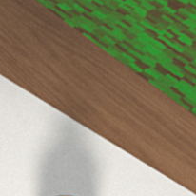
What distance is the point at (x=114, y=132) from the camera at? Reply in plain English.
Along the camera's viewing axis, the point at (x=114, y=132) is 0.424 m out.
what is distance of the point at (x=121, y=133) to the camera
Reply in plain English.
The z-distance from the camera to the point at (x=121, y=133) is 0.424 m.
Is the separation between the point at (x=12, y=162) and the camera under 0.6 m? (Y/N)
Y
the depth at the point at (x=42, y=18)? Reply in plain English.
The range from the camera to the point at (x=42, y=18) is 0.534 m.
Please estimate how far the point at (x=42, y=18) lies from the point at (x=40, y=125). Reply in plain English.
A straight line from the point at (x=42, y=18) to the point at (x=40, y=125) would be 0.201 m long.
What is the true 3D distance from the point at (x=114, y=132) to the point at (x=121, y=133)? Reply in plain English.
The actual distance between the point at (x=114, y=132) and the point at (x=121, y=133) is close to 0.008 m.
